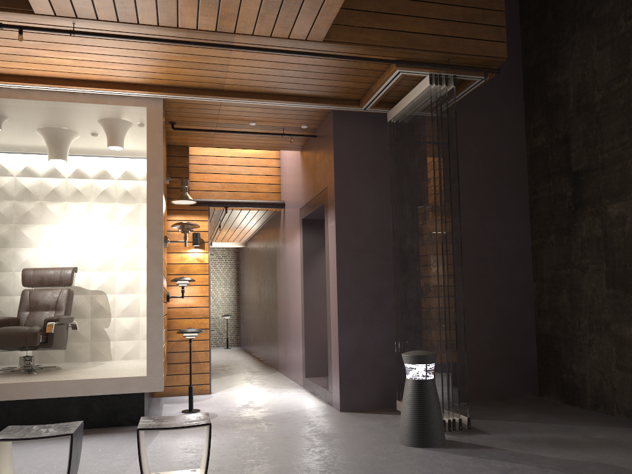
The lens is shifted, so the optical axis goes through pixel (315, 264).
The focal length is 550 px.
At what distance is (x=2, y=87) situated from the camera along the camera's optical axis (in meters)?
4.76

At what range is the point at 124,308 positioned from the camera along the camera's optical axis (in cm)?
643

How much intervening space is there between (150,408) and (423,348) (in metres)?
3.02

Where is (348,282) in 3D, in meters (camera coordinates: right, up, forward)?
(0.33, -0.19, 5.54)

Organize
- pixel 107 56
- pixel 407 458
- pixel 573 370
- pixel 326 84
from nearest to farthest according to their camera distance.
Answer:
pixel 407 458 < pixel 107 56 < pixel 326 84 < pixel 573 370

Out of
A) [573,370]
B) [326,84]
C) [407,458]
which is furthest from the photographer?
[573,370]

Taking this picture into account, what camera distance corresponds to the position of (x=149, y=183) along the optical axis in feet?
16.4

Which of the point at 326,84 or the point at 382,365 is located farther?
the point at 382,365

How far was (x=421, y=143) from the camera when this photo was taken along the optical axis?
4.78 meters

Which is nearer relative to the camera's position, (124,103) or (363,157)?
(124,103)

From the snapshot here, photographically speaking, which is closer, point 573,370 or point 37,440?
point 37,440

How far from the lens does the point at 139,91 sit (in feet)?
16.0

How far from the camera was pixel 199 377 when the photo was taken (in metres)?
6.65

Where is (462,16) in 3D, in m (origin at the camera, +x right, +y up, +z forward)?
(1.20, 2.03, 4.47)

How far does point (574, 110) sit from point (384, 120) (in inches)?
73.7

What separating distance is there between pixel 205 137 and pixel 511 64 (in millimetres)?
3614

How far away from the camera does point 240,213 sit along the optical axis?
28.2ft

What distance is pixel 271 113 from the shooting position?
571 cm

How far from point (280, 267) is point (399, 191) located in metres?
3.67

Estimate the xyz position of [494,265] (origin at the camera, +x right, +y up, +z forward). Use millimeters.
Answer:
(1947, -15, 5956)

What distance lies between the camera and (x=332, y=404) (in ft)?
18.6

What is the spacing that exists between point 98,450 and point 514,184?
490 cm

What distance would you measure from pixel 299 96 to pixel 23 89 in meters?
2.44
